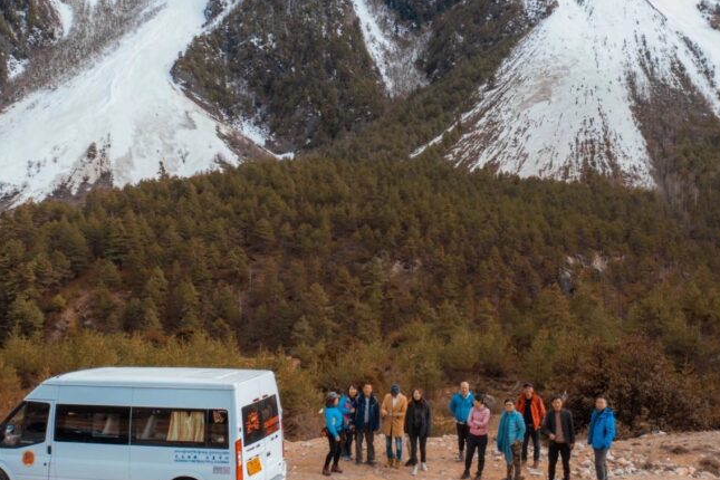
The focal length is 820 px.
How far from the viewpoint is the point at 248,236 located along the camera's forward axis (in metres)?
58.7

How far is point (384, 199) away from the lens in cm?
6238

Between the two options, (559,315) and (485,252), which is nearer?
(559,315)

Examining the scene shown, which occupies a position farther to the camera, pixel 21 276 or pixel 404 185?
pixel 404 185

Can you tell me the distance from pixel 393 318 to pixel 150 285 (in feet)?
48.7

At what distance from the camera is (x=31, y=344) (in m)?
35.4

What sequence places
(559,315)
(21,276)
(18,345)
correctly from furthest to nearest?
(21,276)
(559,315)
(18,345)

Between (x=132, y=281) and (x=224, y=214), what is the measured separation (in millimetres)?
10134

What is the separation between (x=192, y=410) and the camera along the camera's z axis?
39.1ft

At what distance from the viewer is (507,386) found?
33.0 m

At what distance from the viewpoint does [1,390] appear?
974 inches

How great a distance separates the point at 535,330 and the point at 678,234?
113ft

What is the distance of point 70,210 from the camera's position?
6354 centimetres

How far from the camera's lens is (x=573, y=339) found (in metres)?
31.0

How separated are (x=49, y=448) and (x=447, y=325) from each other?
33254mm

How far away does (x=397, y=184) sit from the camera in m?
68.4

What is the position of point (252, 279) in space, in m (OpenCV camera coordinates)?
(-7.05, 2.61, 54.25)

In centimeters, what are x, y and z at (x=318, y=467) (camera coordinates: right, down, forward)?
(-81, 450, 1634)

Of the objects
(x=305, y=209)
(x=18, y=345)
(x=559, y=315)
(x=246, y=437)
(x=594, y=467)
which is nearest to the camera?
(x=246, y=437)

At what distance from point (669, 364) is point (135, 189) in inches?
2202

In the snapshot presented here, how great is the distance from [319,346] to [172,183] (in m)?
35.4

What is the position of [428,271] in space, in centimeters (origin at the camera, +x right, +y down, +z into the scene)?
(466, 216, 5548)
